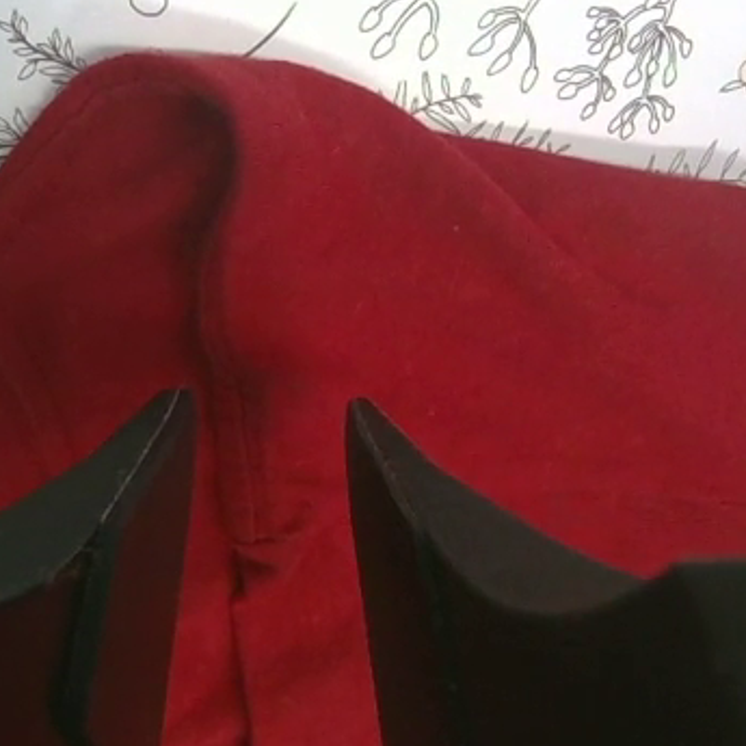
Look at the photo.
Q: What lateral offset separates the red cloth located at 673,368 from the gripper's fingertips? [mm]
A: Probably 93 mm to the right.
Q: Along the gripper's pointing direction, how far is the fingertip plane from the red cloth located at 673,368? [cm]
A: Roughly 3 cm ahead of the tips.
